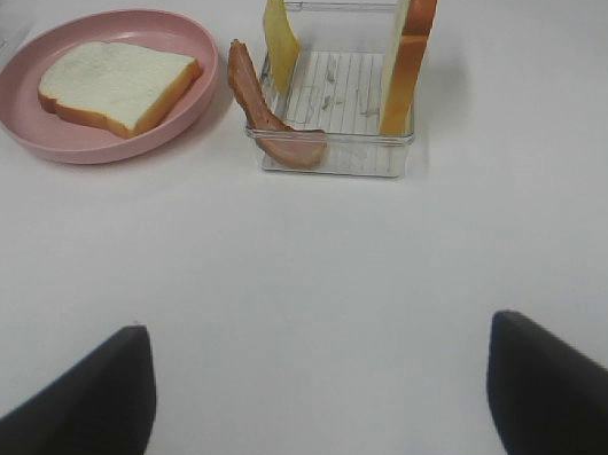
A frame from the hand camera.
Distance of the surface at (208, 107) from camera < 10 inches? No.
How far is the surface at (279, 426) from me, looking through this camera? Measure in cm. 35.0 centimetres.
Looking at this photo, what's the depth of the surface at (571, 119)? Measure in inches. 19.8 inches.
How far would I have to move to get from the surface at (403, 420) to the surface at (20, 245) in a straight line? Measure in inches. 12.2 inches.
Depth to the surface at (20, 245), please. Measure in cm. 44.7 centimetres.
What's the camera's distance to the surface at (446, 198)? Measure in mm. 454 millimetres.
